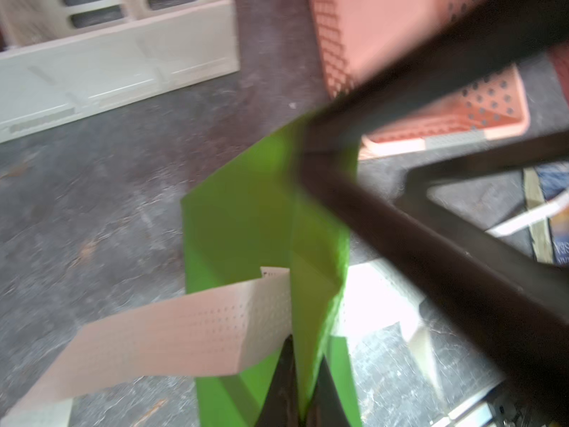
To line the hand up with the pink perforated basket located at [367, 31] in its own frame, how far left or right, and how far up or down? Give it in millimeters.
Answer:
Aligning the claw with the pink perforated basket located at [367, 31] in the gripper frame takes 90 millimetres right and 146 millimetres up.
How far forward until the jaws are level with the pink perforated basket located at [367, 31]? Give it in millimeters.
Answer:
In the pointing direction, the distance still to close between the jaws and the pink perforated basket located at [367, 31] is 332 millimetres.
